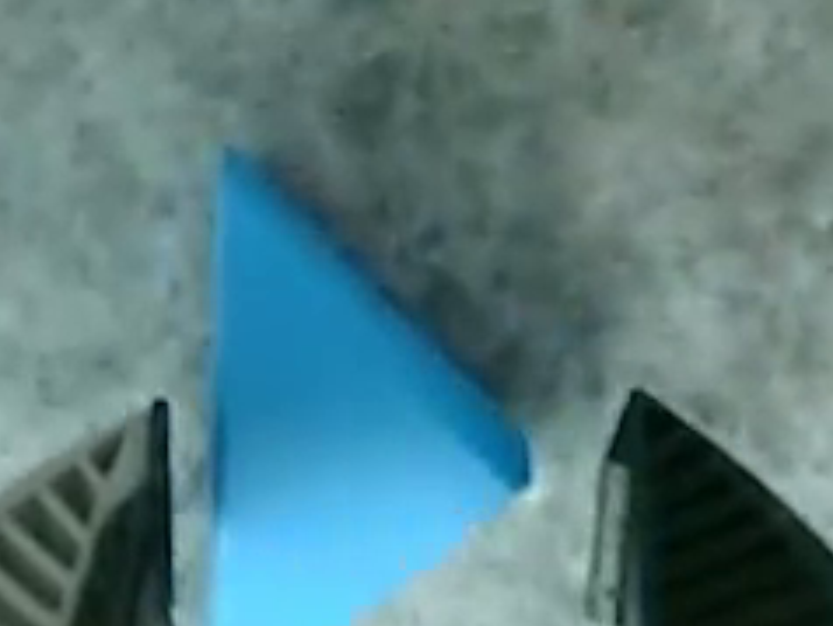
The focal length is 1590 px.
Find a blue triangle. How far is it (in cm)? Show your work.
Location: (362, 456)
Edges: (215, 433), (523, 438)
Apparent span = sqrt((523 - 215)**2 + (438 - 433)**2) = 308 px
Physical span ~ 2.4 cm
Depth = focal length * physical span / apparent span = 1590 * 2.4 / 308 = 12.4 cm
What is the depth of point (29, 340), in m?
0.12
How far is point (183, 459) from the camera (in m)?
0.13
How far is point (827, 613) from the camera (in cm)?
9.5
